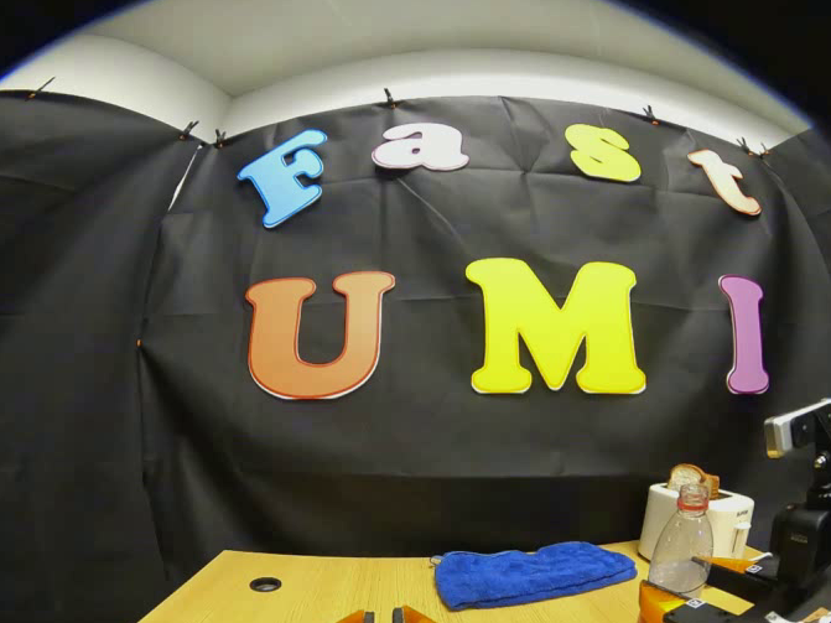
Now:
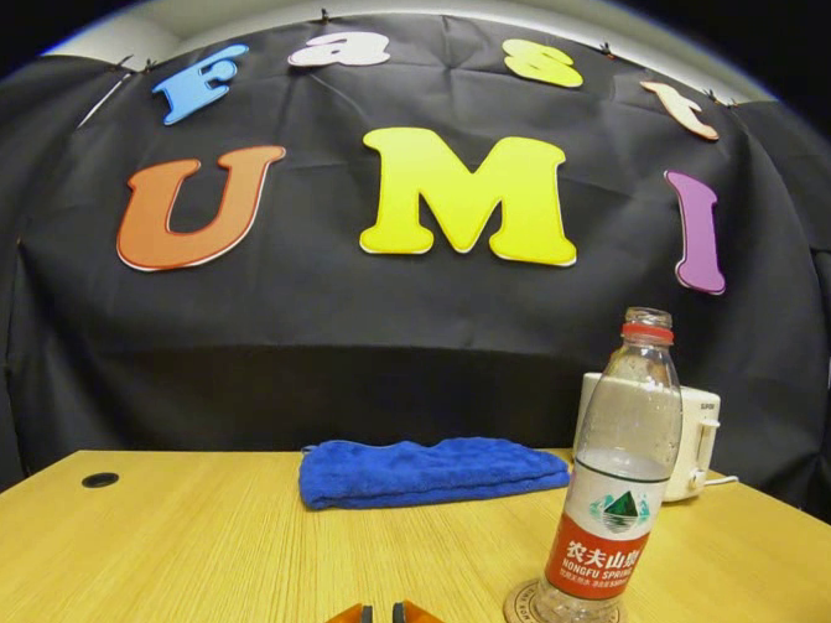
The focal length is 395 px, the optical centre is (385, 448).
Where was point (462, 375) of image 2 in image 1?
[556, 494]
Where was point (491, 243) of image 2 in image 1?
[577, 379]
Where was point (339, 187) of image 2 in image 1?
[448, 323]
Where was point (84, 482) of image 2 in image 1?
[251, 586]
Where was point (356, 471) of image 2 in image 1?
[481, 580]
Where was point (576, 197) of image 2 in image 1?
[645, 320]
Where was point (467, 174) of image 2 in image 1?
[556, 309]
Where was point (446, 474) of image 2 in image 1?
[546, 579]
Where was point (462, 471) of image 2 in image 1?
[559, 576]
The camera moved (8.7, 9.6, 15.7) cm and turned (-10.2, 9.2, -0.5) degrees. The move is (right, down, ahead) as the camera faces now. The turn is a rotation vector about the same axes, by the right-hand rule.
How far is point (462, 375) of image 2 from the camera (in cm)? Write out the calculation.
Match in image 1: (556, 494)
Lens distortion: too large to triangulate
Depth by eye: about 56.8 cm
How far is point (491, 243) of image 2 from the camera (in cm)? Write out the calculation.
Match in image 1: (577, 379)
Lens distortion: too large to triangulate
Depth by eye: about 52.0 cm
